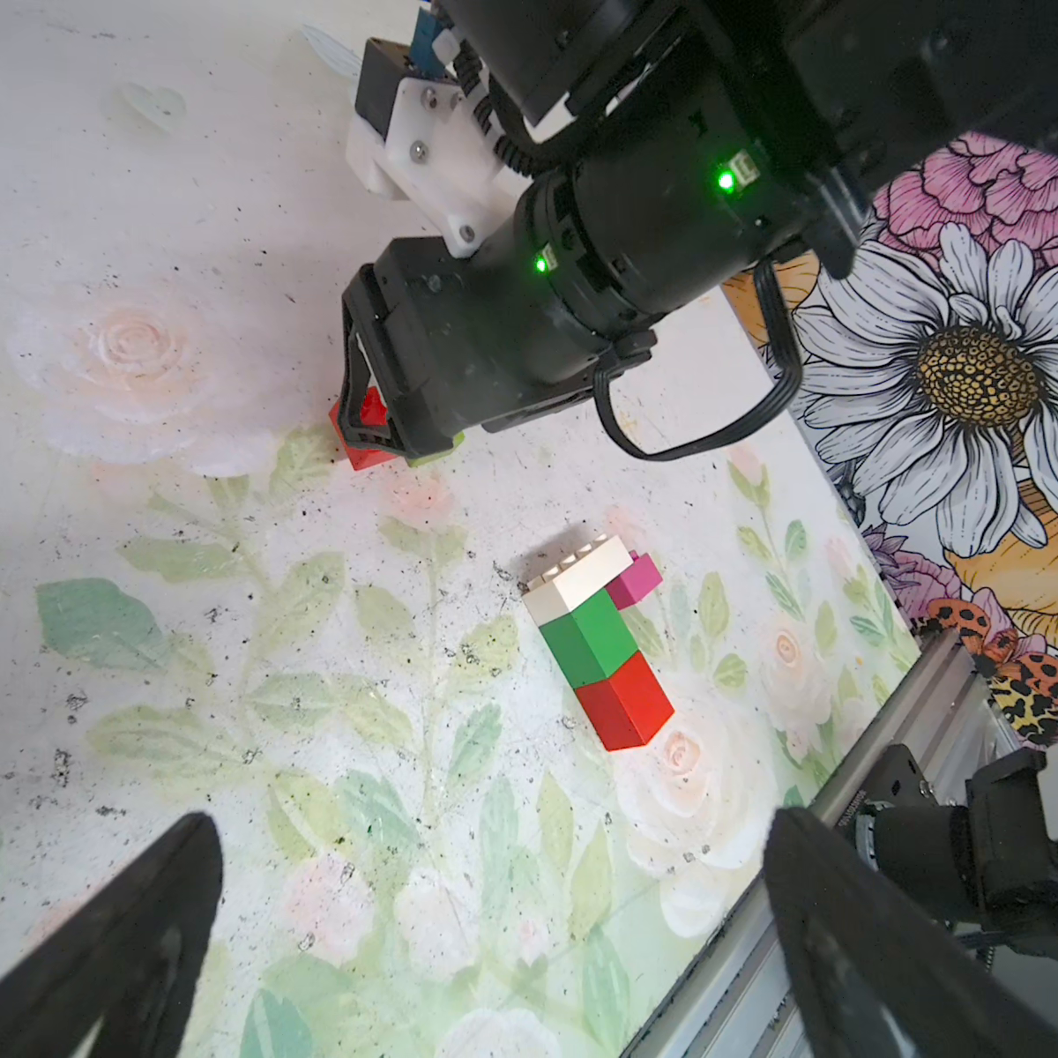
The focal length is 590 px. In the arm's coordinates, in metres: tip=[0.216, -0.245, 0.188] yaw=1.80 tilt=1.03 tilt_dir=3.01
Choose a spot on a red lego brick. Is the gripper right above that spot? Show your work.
Red lego brick: at (629, 707)
Where the gripper would land: (268, 836)
Gap right in the picture ≈ 0.172 m
Gap up in the picture ≈ 0.056 m
Picture right, in the arm's axes = (cos(yaw), sin(yaw)) = (cos(1.80), sin(1.80)) = (-0.227, 0.974)
Picture up, in the arm's axes = (-sin(yaw), cos(yaw)) = (-0.974, -0.227)
Move = gap right * picture right + gap up * picture up = 0.172 * (-0.227, 0.974) + 0.056 * (-0.974, -0.227) = (-0.094, 0.155) m
New position = tip + move = (0.216, -0.245) + (-0.094, 0.155) = (0.122, -0.090) m
Distance to move = sqrt((-0.094)^2 + 0.155^2) = 0.181 m
Lined up (within 0.02 m)? 0.181 >= 0.02, so no
